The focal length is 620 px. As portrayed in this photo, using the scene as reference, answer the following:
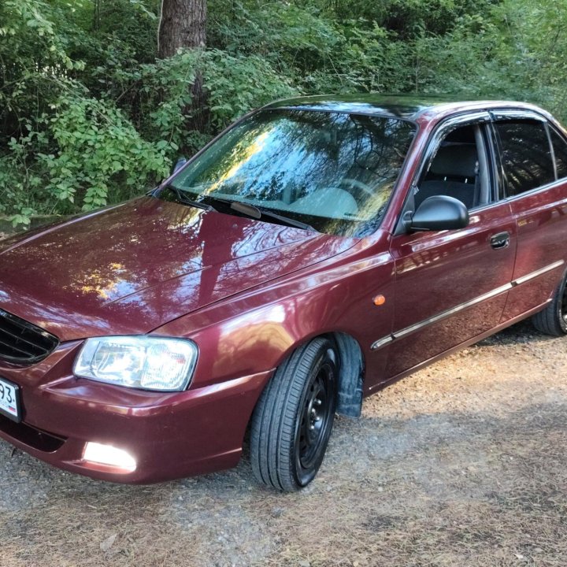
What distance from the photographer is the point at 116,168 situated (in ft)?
17.7

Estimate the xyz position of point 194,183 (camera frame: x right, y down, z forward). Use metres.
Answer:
(-0.51, -0.57, 3.55)

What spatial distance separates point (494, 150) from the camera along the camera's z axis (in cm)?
366

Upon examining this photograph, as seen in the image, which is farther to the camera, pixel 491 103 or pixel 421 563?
pixel 491 103

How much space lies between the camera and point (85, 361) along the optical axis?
7.31ft

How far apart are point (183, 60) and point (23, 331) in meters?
4.19

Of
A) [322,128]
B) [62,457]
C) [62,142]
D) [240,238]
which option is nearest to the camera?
[62,457]

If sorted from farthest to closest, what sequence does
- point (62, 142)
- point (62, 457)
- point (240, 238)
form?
point (62, 142) → point (240, 238) → point (62, 457)

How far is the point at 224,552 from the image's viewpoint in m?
2.38

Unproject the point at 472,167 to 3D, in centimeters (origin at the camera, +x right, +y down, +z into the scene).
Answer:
(113, -69, 369)

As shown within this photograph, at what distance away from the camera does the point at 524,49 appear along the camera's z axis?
9.34 meters

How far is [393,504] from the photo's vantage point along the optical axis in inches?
107

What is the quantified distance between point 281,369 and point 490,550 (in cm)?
110

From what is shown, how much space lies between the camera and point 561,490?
9.48 ft

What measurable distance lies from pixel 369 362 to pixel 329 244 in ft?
2.00

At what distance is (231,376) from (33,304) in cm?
81

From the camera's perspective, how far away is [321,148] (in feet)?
11.0

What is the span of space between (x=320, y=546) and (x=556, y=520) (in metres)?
1.06

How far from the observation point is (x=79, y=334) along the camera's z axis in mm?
2238

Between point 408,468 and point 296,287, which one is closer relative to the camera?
point 296,287

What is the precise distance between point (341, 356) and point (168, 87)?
14.2 feet

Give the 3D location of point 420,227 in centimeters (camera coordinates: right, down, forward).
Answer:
(65, -26, 294)

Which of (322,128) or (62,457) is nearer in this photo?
(62,457)
